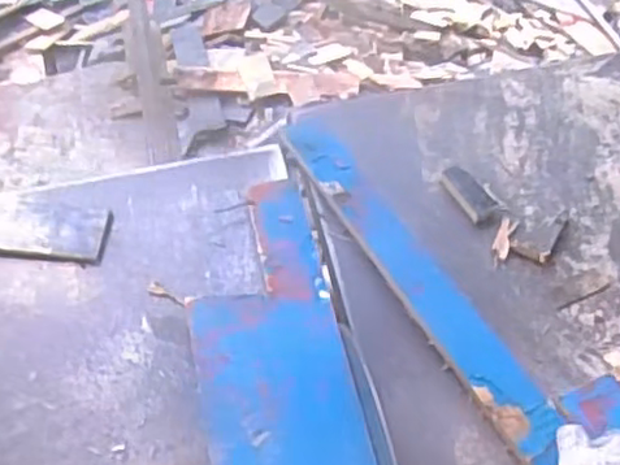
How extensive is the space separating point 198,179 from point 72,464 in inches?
11.90

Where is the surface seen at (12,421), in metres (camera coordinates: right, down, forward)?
(-0.249, 0.158, 0.674)

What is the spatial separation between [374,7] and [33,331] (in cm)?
138.1

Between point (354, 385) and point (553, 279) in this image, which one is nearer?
point (354, 385)

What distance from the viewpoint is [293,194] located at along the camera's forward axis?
0.78 metres

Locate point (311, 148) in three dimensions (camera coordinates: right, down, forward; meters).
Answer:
(0.001, -0.084, 0.817)

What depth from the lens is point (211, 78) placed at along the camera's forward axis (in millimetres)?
1597

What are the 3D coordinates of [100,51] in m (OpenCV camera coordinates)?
(-0.504, -0.437, 1.951)

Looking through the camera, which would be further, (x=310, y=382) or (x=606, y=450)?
(x=310, y=382)

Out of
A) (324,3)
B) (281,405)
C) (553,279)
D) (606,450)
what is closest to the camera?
(606,450)

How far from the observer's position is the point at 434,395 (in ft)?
2.25

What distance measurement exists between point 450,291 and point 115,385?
11.99 inches

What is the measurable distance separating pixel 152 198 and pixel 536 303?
376 mm

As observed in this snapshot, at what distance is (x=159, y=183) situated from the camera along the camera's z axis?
32.17 inches

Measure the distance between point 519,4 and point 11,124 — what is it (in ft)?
4.76

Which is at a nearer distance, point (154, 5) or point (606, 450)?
point (606, 450)

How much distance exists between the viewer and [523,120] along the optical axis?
863 millimetres

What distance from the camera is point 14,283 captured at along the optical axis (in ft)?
2.46

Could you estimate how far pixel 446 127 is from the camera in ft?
2.79

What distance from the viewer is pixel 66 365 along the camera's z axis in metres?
0.70

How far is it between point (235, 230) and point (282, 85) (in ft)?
2.72

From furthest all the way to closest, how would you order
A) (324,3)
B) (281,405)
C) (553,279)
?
(324,3) → (553,279) → (281,405)

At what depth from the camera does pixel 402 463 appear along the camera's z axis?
661 mm
